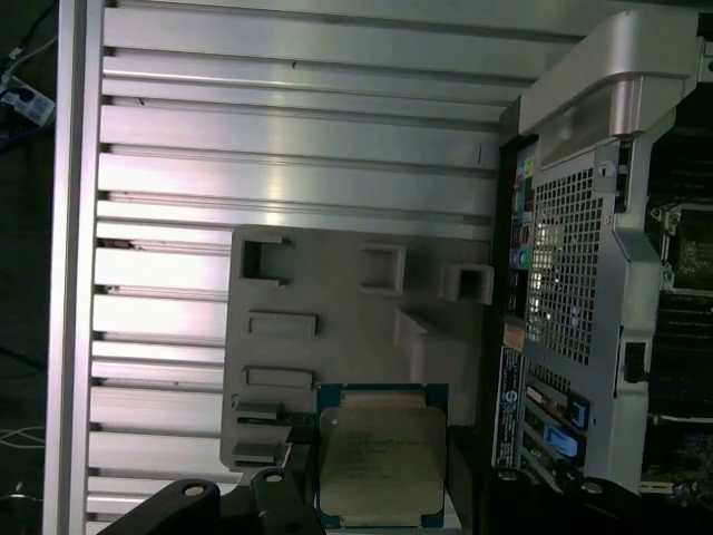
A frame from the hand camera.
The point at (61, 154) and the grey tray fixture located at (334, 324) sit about 27 centimeters from each other.
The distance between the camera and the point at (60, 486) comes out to 38 centimeters.
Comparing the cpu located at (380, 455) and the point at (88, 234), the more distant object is the point at (88, 234).
